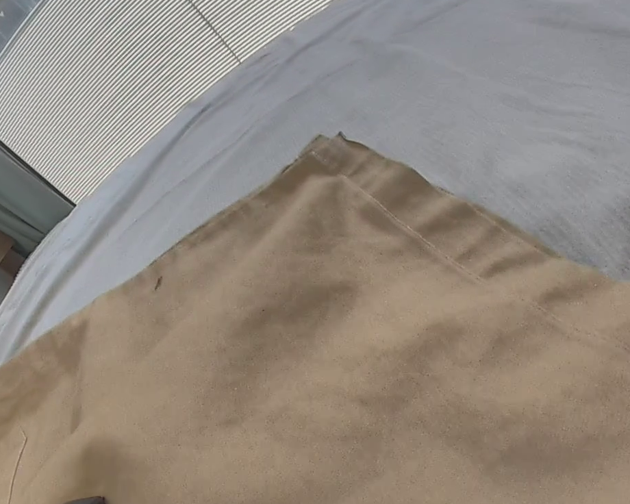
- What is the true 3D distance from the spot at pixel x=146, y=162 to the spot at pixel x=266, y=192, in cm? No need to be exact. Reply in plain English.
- The vector from the spot at pixel x=146, y=162 to the spot at pixel x=266, y=192 has a length of 54 cm.
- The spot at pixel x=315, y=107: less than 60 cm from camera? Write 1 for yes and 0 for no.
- 1
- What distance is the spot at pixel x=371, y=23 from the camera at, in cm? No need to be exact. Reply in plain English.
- The camera sees the spot at pixel x=371, y=23 at a depth of 40 cm.
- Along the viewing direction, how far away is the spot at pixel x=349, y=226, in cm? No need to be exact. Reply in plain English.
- In this image, the depth of the spot at pixel x=349, y=226 is roughly 14 cm.
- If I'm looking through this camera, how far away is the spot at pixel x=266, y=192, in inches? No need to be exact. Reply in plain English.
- The camera sees the spot at pixel x=266, y=192 at a depth of 7 in.
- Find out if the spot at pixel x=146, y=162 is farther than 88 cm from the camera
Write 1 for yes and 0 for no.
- 0
